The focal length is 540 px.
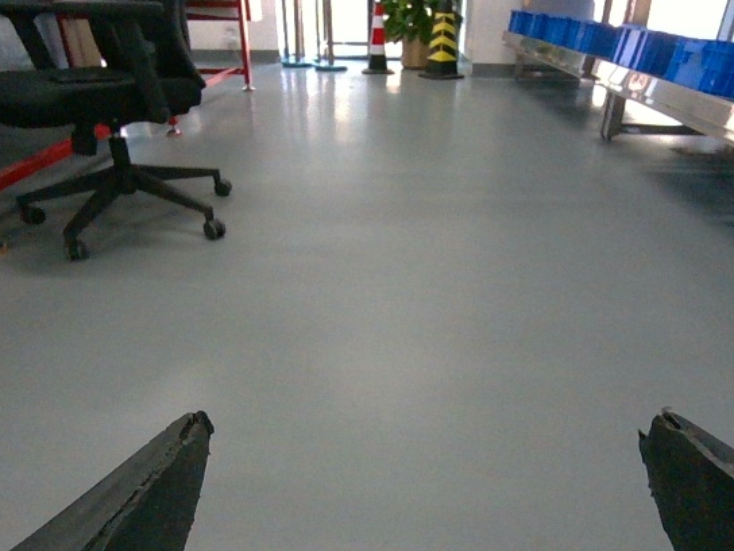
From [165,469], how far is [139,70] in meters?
1.50

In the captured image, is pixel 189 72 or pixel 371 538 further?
pixel 189 72

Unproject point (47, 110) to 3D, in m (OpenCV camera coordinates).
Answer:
(-0.738, -0.382, 1.283)

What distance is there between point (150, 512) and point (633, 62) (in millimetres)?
2460

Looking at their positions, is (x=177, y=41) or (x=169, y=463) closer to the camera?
(x=169, y=463)

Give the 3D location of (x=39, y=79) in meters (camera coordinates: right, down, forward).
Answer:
(-0.895, -0.536, 1.522)

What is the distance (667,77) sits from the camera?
1.89 m

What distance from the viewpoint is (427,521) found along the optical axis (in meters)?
0.74

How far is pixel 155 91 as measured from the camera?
141.6cm

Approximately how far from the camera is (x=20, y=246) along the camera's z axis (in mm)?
1587

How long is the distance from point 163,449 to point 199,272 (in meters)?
1.41

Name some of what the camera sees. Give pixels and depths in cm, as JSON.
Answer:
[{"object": "metal rack", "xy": [691, 104], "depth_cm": 169.3}]

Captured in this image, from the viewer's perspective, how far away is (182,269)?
1.45m

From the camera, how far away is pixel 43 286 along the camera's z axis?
4.507ft

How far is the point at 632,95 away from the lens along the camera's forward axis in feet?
6.84

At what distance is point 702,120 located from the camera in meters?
1.64

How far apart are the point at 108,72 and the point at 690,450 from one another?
190.1 centimetres
